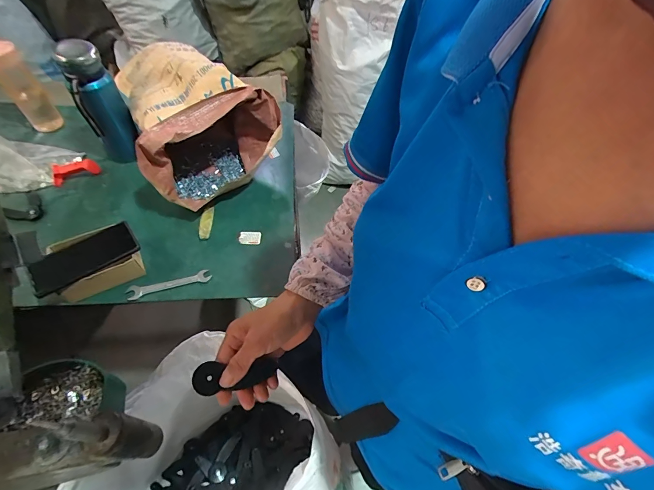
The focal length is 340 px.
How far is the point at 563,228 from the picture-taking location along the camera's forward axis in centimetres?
14.8

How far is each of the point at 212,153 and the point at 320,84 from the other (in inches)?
46.59

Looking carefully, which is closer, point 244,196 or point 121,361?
point 244,196

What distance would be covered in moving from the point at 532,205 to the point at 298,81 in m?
1.834

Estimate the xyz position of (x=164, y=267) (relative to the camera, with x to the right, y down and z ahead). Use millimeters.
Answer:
(-291, 40, 605)

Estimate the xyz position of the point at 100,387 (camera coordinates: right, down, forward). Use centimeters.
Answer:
(-28.1, 17.6, 41.7)

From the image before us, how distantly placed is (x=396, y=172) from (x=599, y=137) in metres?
0.114

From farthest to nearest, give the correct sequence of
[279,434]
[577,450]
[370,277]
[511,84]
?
[279,434] → [370,277] → [577,450] → [511,84]

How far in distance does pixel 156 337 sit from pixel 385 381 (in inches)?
45.64

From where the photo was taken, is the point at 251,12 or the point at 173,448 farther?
the point at 251,12

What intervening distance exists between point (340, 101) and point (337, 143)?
0.816ft

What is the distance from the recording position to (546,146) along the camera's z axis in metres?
0.148

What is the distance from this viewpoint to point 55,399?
0.406 m

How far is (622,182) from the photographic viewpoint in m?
0.129

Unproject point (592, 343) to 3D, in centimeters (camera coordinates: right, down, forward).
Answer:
(12.5, 4.6, 15.8)

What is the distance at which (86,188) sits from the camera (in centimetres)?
67.1

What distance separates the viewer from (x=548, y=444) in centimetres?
18.5

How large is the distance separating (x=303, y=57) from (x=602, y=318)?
171.8cm

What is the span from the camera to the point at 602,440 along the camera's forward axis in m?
0.170

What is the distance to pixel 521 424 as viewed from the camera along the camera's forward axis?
0.627 feet

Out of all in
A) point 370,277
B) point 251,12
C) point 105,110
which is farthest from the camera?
point 251,12

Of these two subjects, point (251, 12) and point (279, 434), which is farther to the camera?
point (251, 12)

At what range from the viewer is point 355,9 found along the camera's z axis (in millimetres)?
940
